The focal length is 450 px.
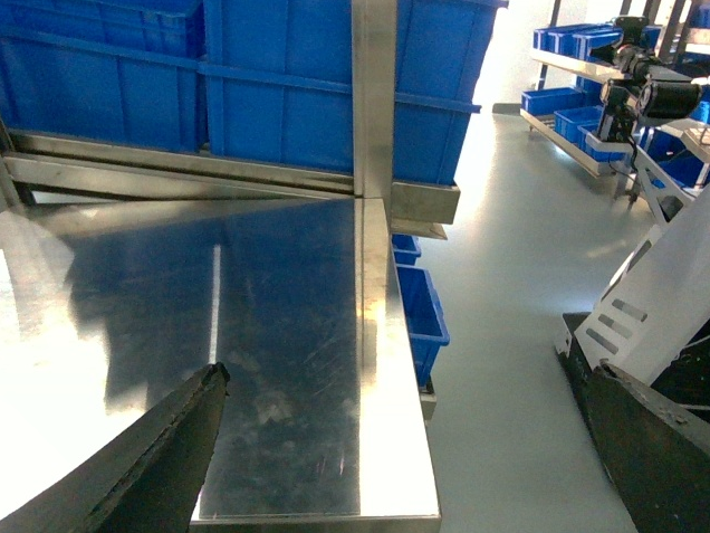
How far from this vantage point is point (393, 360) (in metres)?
0.414

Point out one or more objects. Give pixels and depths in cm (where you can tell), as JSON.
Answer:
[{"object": "small blue bin", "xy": [423, 315]}, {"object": "rack post", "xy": [375, 98], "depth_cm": 68.1}]

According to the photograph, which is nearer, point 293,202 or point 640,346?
point 293,202

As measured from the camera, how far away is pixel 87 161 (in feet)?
2.530

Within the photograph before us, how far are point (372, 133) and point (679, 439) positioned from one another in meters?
0.680

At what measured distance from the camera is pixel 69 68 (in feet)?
2.586

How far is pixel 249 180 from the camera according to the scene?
2.622 ft

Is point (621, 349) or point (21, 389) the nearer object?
point (21, 389)

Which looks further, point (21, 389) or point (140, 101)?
point (140, 101)

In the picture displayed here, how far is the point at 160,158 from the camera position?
2.553 feet

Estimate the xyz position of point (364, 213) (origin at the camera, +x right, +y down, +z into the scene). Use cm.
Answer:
(1.4, -8.3, 71.0)

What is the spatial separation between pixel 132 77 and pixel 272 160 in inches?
11.09

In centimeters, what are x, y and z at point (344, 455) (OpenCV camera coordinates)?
(-0.8, 13.8, 32.4)

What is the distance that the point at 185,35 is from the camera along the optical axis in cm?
76.6

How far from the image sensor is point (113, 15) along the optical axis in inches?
29.60

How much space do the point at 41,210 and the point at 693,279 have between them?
1.363 metres

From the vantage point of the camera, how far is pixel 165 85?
31.73 inches

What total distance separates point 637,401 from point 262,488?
0.276m
